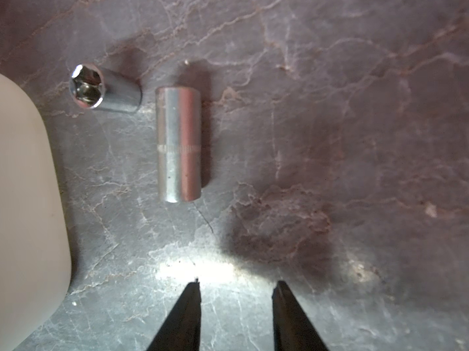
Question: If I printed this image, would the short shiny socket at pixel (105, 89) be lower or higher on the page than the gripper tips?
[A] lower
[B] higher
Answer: B

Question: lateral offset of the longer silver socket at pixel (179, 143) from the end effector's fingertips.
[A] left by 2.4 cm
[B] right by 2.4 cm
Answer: A

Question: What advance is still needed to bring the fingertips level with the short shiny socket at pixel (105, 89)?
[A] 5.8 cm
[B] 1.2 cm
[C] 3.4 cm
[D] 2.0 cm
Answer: C

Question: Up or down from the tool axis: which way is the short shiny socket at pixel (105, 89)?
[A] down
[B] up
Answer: B

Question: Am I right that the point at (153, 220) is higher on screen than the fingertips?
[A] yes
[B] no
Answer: A

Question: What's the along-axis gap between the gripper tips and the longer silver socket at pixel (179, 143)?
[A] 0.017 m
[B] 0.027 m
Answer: B

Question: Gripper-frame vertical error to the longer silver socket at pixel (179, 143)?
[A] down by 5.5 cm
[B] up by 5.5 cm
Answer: B

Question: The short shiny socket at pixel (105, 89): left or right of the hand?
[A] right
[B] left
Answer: B

